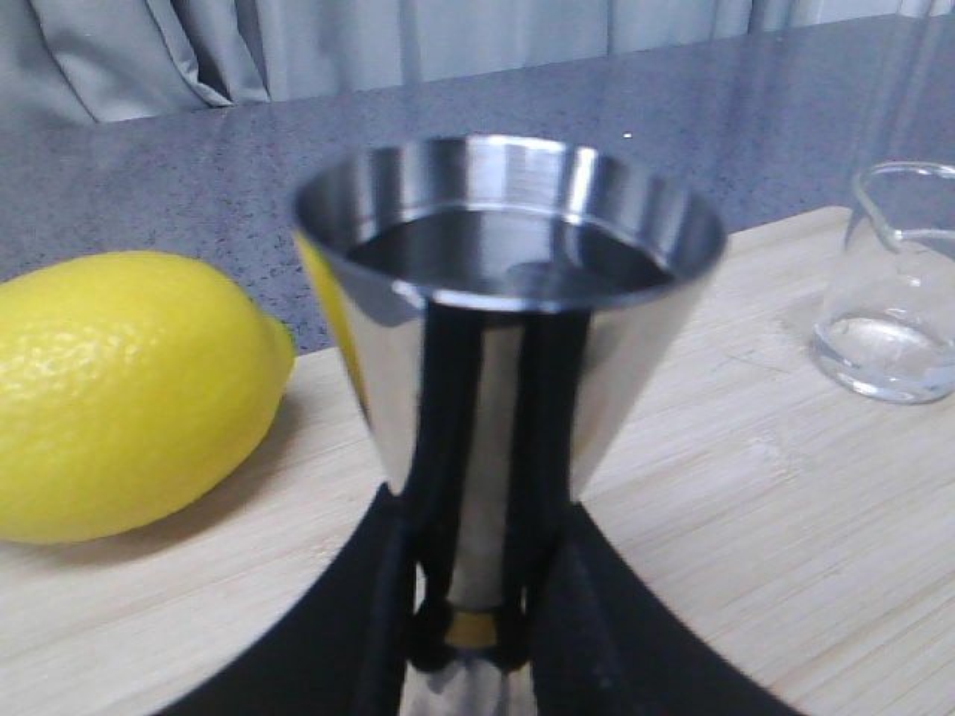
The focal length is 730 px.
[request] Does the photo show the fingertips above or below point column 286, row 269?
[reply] The fingertips appear below point column 286, row 269 in the photo.
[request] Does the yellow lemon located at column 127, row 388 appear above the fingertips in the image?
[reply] Yes.
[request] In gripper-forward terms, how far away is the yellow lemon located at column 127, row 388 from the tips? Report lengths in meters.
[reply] It's 0.045 meters.
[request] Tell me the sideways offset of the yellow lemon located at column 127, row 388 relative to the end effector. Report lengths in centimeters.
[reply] Looks like 7.3 centimeters to the left.
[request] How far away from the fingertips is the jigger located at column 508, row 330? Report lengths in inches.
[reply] It's 2.6 inches.
